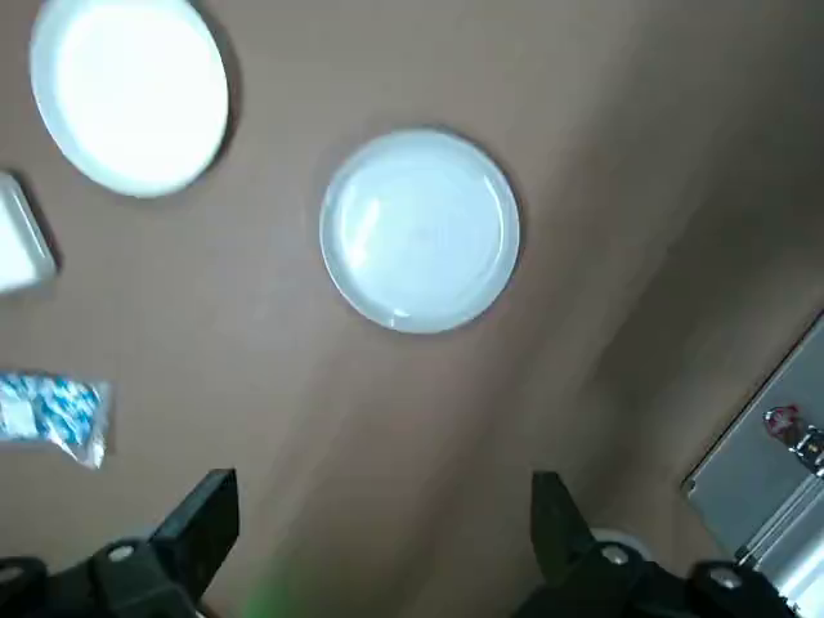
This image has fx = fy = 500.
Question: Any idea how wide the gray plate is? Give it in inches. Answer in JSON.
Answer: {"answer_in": 7.3}

